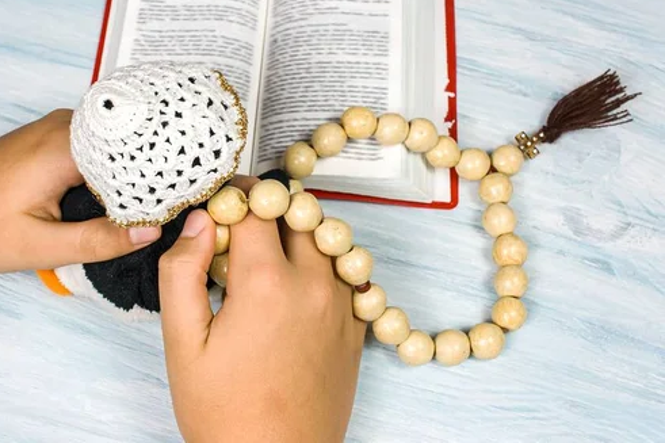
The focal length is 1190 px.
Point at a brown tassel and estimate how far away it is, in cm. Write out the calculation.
Pixel: (583, 111)
Edges: (519, 146), (625, 88)
Size in pixels = √((625 − 519)² + (146 − 88)²) = 121 px
Physical size ≈ 6.2 cm
Distance = focal length × physical size / size in pixels = 1190 × 6.2 / 121 = 61.0 cm
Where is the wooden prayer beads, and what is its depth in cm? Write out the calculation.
Pixel: (362, 259)
Edges: (224, 188), (524, 289)
Size in pixels = √((524 − 224)² + (289 − 188)²) = 317 px
Physical size ≈ 15.0 cm
Distance = focal length × physical size / size in pixels = 1190 × 15.0 / 317 = 56.3 cm
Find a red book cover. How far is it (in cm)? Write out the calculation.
Pixel: (343, 194)
Edges: (102, 34), (457, 134)
Size in pixels = √((457 − 102)² + (134 − 34)²) = 369 px
Physical size ≈ 19.8 cm
Distance = focal length × physical size / size in pixels = 1190 × 19.8 / 369 = 63.9 cm
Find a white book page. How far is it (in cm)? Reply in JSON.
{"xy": [332, 56], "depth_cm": 61.5}
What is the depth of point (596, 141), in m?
0.617
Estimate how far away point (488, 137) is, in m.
0.621
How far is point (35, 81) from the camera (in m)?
0.642
